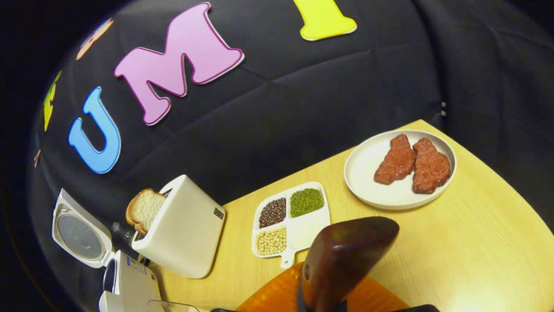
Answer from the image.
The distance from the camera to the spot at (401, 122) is 54 cm.
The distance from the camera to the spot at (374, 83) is 48 cm.
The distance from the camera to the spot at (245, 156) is 57 cm.
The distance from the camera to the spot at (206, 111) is 50 cm.
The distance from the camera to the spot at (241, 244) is 36 cm.
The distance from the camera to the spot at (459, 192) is 19 cm.
